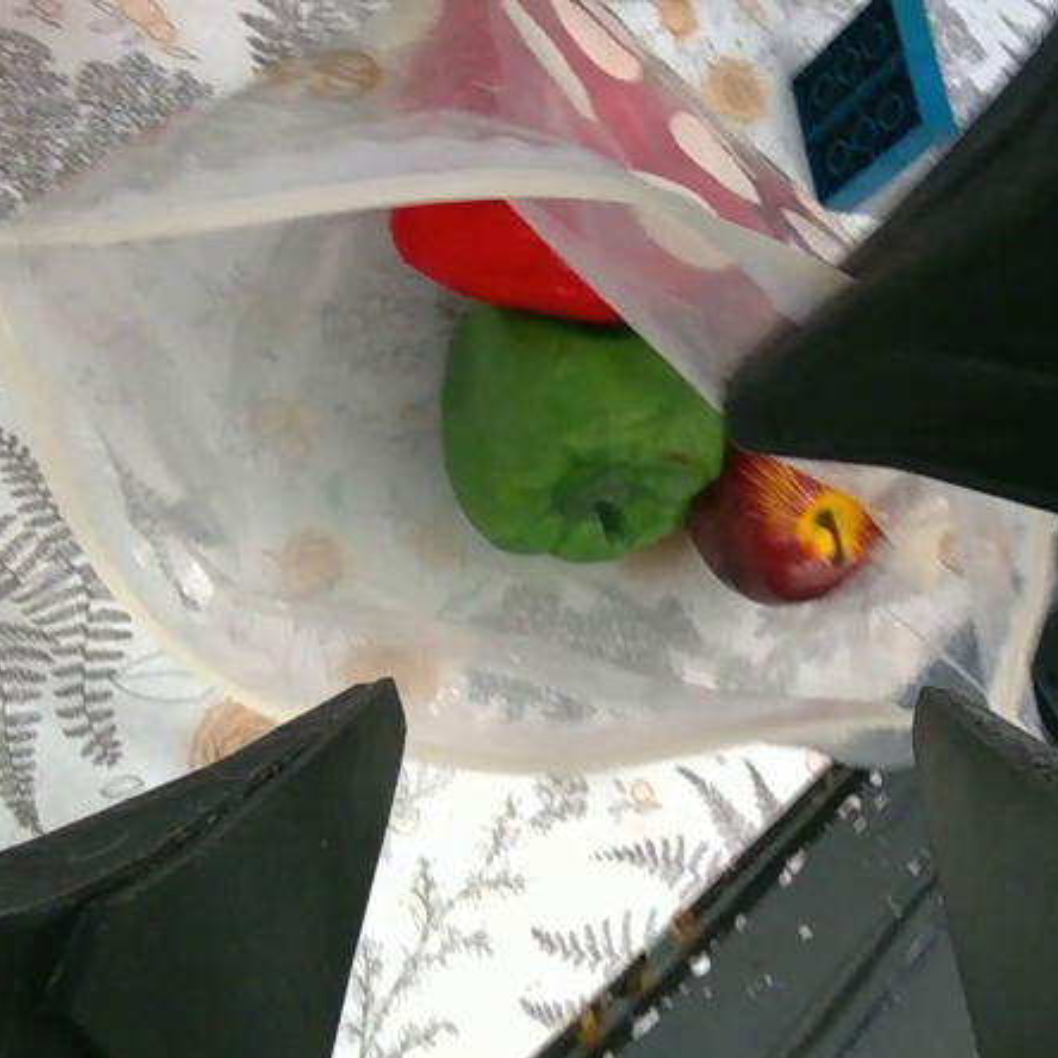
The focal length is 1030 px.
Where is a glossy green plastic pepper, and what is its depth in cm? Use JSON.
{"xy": [582, 427], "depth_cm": 27.0}
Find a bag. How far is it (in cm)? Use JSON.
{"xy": [218, 327], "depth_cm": 29.7}
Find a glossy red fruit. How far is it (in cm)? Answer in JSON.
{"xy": [785, 534], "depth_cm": 29.7}
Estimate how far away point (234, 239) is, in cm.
30.5
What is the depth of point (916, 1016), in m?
0.367
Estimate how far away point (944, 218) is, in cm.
13.5
